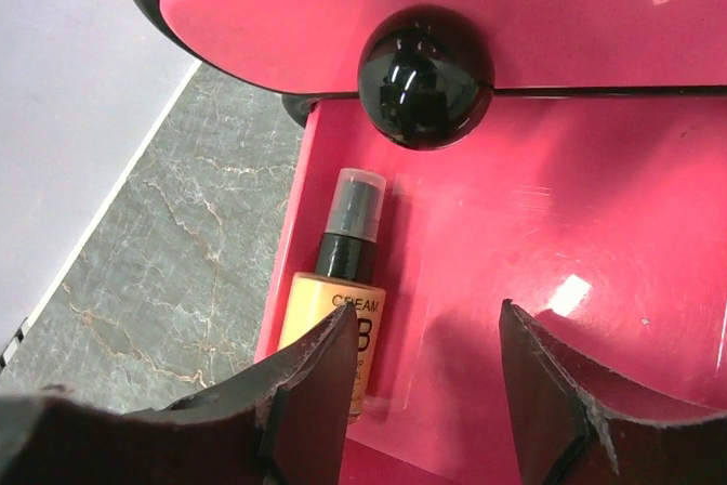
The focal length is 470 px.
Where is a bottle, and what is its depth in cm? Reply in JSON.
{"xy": [335, 286], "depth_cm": 17.0}
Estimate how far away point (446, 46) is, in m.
0.09
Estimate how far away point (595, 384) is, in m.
0.08
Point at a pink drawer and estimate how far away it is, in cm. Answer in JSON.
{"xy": [635, 213], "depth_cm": 15.5}
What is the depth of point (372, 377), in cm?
19.3
